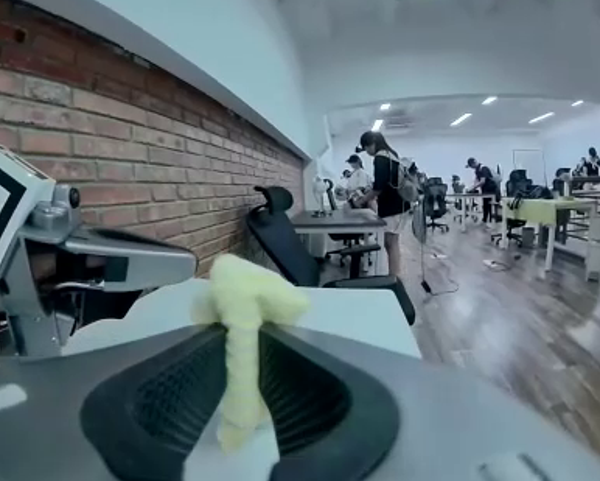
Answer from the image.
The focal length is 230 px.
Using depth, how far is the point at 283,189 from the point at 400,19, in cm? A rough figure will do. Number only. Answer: 312
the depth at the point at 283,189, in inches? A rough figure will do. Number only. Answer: 52
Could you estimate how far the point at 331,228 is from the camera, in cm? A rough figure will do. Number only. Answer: 176
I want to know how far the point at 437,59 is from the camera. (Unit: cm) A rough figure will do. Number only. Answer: 243
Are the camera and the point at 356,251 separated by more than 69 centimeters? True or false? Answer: true
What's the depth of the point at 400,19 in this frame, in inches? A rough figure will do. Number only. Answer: 91
